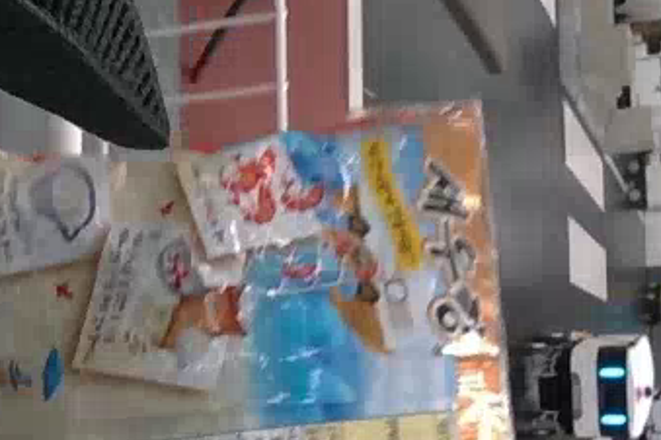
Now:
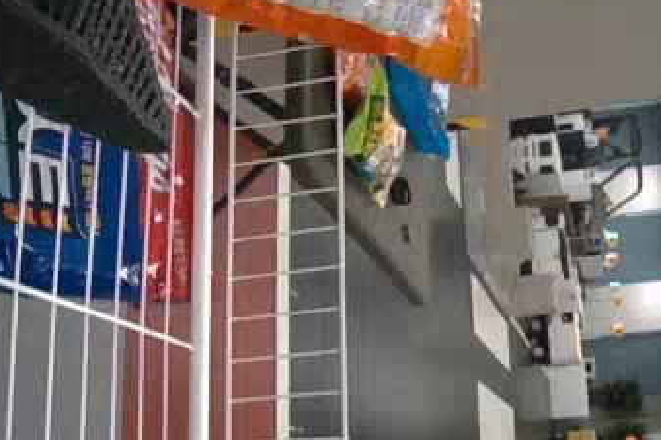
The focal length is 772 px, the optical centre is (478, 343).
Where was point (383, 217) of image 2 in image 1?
out of view
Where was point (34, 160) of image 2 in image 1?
out of view
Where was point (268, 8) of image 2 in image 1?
out of view
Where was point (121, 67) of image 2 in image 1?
on the gripper
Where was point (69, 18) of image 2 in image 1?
on the gripper
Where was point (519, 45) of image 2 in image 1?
out of view
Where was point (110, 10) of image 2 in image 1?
on the gripper
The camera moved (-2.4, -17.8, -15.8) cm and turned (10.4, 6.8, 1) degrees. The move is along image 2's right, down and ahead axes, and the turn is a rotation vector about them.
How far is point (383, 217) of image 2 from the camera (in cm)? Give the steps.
Match in image 1: out of view, so can't triangulate
Depth by eye ≈ 154.4 cm
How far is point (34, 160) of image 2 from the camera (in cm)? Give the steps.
Match in image 1: out of view, so can't triangulate
Depth by eye ≈ 42.8 cm
